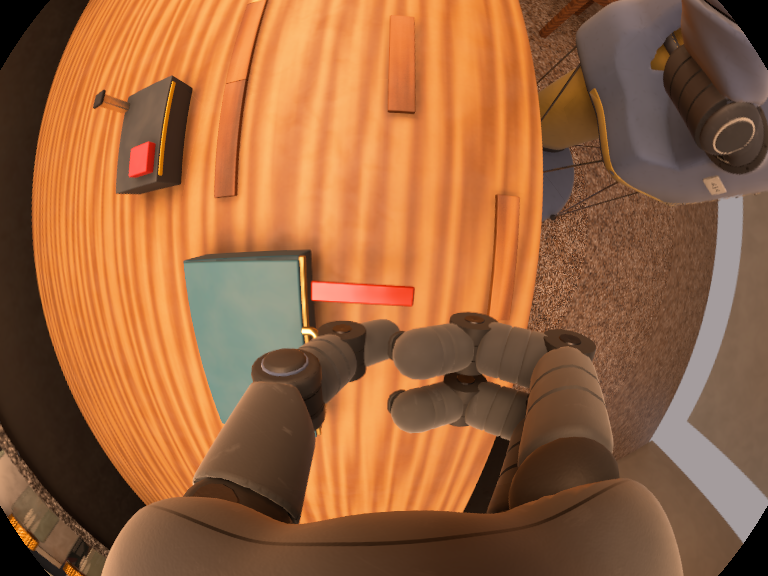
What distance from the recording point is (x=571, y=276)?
1.270 m

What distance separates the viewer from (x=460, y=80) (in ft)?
0.775

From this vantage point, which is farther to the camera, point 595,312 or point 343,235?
point 595,312

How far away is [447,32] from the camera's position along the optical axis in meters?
0.216

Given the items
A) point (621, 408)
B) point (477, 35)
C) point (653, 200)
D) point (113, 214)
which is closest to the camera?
point (477, 35)

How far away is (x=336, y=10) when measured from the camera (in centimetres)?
20.2

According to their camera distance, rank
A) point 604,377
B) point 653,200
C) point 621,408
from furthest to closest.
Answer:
1. point 621,408
2. point 604,377
3. point 653,200

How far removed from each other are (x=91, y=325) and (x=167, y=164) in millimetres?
405

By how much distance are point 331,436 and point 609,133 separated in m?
0.771

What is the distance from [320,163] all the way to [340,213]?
6.0 centimetres

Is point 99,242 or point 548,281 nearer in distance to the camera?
point 99,242

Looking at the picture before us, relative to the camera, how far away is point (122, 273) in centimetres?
27.5

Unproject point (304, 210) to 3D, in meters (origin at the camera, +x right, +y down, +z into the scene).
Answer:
(-0.086, -0.084, 0.271)

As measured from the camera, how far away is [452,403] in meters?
0.105

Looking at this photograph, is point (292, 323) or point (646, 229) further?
point (646, 229)

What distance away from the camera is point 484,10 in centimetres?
20.2

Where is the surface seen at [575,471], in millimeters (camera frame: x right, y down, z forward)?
(34, 33, 30)

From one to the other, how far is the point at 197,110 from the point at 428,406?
400 millimetres

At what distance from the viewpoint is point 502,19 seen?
20.5 cm

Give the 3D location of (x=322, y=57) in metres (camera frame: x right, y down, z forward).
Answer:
(-0.072, -0.270, 0.223)

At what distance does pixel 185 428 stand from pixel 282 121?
53.0 cm

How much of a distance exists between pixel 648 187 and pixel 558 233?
94.9 cm

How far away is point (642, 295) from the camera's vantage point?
133.4 centimetres
